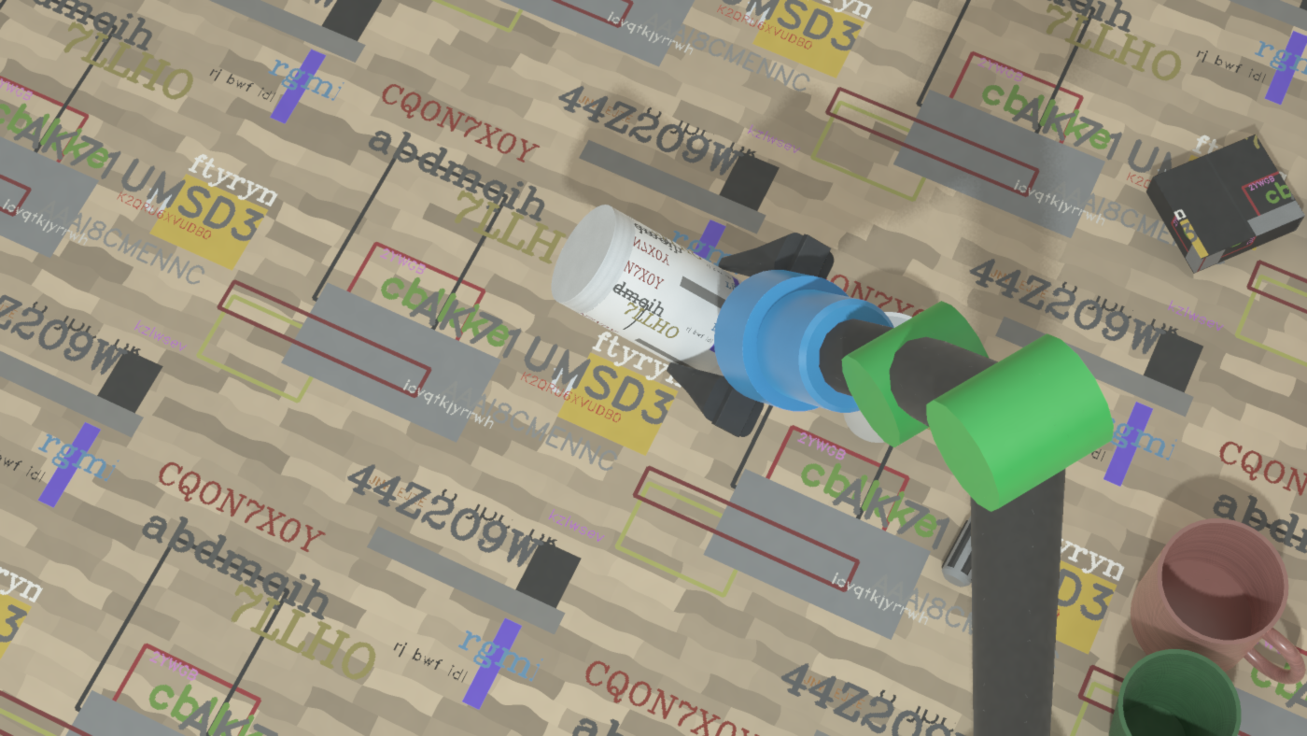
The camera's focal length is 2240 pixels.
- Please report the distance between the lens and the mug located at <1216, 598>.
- 1.55m
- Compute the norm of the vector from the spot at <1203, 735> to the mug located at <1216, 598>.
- 0.11m
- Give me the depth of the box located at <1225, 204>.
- 1.64m
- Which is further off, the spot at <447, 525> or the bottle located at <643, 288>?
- the spot at <447, 525>
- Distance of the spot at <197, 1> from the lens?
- 1.73m
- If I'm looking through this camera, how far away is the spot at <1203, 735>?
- 1.48m
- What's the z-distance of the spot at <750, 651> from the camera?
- 1.54m
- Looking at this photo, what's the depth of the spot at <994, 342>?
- 1.63m
